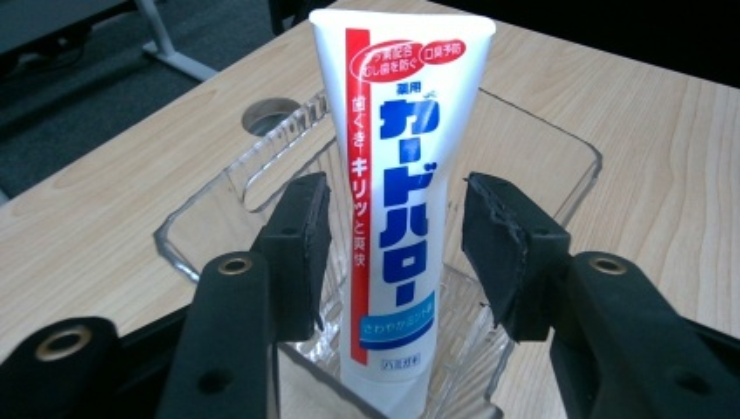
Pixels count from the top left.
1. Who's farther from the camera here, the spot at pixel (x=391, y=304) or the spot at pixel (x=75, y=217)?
The spot at pixel (x=75, y=217).
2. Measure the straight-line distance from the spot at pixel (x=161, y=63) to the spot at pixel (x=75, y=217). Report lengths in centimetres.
165.3 centimetres.
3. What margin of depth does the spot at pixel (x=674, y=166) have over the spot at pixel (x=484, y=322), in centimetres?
6.7 centimetres.
